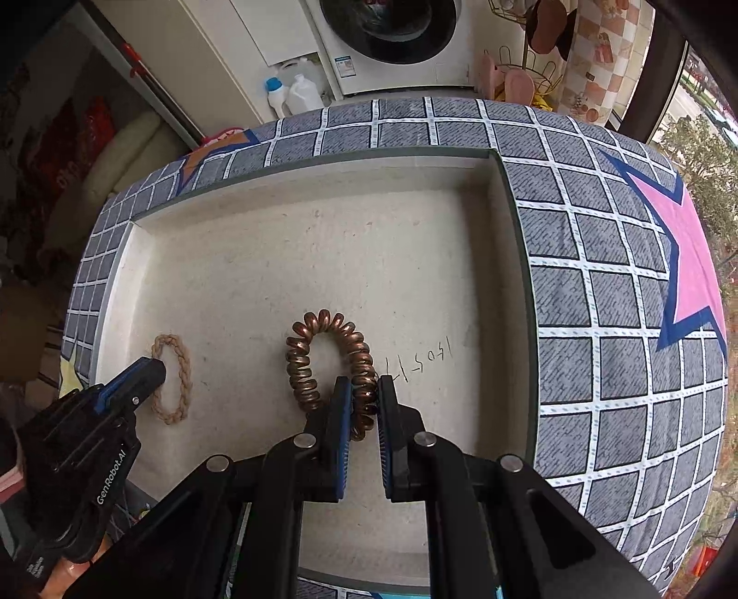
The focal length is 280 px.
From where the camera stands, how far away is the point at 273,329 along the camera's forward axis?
0.153 metres

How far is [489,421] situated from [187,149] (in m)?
1.486

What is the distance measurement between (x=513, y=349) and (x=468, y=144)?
143mm

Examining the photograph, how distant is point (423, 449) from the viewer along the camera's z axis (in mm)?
69

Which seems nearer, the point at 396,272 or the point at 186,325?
the point at 396,272

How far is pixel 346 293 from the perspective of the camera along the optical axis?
0.149 metres

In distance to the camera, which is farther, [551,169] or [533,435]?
[551,169]

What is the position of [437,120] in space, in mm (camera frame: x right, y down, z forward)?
(57, -146, 171)

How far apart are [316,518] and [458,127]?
0.874ft

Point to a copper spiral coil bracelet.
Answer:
(324,342)

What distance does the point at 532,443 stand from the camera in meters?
0.083

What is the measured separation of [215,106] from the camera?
0.706 m

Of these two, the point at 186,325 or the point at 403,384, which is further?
the point at 186,325

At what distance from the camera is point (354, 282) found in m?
0.150

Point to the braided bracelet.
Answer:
(183, 363)

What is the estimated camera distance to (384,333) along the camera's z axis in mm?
138

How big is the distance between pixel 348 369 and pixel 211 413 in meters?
0.091

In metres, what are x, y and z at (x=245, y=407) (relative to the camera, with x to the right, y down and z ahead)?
(-0.065, 0.052, 0.144)

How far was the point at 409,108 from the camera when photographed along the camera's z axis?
17.8cm
